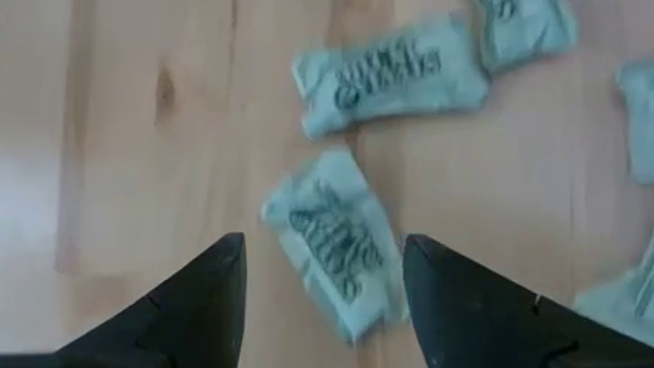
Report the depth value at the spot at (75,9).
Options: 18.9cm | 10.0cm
18.9cm
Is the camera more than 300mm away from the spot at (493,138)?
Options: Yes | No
No
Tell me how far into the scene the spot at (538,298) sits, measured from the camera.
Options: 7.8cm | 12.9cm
7.8cm
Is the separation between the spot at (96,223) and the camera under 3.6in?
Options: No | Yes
No
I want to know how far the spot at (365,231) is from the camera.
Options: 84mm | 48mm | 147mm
147mm
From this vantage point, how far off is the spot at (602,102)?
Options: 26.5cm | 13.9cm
13.9cm
